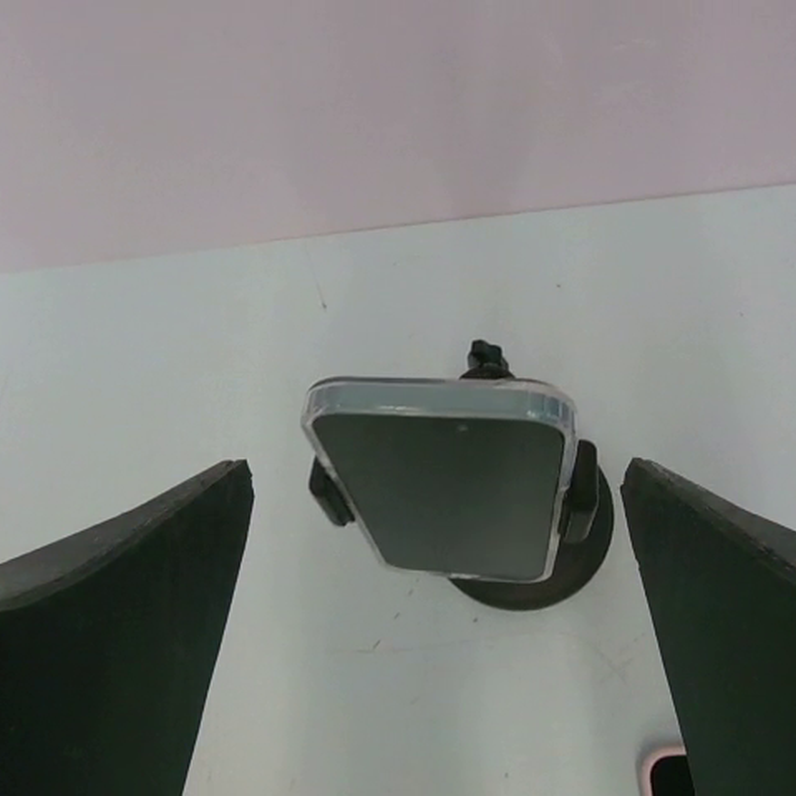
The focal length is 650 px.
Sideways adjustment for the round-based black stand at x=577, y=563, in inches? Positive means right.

+3.1

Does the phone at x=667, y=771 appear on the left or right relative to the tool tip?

right

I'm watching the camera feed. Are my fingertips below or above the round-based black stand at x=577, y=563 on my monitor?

above

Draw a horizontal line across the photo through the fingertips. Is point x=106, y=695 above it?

no

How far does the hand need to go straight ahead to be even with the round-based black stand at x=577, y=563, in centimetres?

7.7

